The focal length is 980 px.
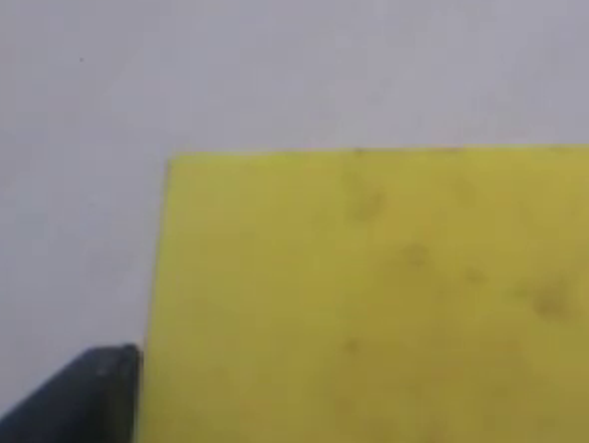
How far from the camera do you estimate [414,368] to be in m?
0.109

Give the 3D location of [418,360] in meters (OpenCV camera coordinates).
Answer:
(0.014, 0.015, 0.110)

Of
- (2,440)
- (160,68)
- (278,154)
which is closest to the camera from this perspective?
(2,440)

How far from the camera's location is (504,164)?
0.114m

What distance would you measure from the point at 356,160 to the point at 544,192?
23mm

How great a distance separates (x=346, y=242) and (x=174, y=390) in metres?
0.026

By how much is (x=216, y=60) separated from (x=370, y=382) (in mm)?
203

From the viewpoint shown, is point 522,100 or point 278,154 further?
point 522,100

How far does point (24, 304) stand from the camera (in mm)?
289

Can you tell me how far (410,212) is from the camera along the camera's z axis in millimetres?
115

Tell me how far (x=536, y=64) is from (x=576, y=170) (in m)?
0.177

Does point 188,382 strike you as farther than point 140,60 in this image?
No

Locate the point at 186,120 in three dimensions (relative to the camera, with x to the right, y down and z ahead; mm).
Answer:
(-32, -30, 295)

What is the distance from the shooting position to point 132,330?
0.923 feet

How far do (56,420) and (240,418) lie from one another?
2.1 cm

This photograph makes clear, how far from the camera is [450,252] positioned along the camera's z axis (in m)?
0.113

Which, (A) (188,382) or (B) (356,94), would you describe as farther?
(B) (356,94)

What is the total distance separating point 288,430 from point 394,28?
20.0 centimetres

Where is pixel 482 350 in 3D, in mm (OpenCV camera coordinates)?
(21, 14, 108)

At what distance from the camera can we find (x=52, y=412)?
10.1cm

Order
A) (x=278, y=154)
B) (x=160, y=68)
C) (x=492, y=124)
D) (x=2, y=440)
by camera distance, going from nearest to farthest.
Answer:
1. (x=2, y=440)
2. (x=278, y=154)
3. (x=492, y=124)
4. (x=160, y=68)

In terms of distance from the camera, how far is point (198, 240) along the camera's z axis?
12.1 centimetres

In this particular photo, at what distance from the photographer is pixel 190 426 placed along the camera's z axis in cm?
11.4
